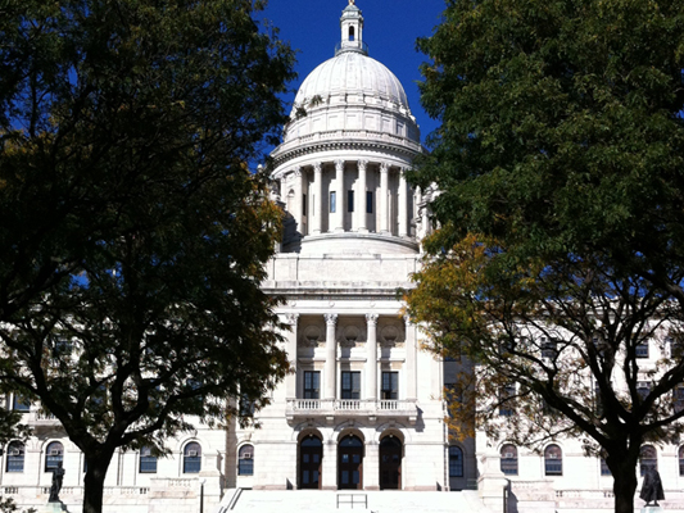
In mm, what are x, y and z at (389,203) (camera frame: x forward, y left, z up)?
(77065, -3807, 4270)

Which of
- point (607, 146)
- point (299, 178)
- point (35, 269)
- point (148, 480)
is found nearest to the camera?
point (607, 146)

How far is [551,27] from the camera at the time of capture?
2083cm

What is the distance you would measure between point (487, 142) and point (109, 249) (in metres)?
9.28

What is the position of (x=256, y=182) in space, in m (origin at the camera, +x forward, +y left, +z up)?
(25.90, 2.32, 1.99)

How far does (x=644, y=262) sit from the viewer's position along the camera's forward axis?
824 inches

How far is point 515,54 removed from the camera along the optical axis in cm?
2119

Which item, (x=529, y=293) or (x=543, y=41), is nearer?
(x=543, y=41)

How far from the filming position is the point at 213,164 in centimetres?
2278

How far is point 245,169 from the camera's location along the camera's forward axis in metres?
24.5

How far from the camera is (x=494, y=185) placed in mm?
19580

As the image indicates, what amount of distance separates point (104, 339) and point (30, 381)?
4396mm

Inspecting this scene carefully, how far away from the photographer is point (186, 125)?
21154 millimetres

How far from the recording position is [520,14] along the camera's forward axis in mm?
20878

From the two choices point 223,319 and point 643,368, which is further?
point 643,368

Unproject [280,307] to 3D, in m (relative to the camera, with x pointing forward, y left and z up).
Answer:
(62.53, 4.01, -3.30)

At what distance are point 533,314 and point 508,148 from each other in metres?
11.3

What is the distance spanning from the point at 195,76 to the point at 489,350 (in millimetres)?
12650

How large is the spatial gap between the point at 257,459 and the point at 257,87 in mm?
41865

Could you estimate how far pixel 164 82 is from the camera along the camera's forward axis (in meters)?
20.1

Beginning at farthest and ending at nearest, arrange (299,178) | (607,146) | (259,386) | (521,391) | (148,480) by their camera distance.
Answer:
(299,178)
(148,480)
(521,391)
(259,386)
(607,146)

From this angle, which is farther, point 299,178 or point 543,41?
point 299,178

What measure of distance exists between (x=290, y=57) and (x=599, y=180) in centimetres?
812
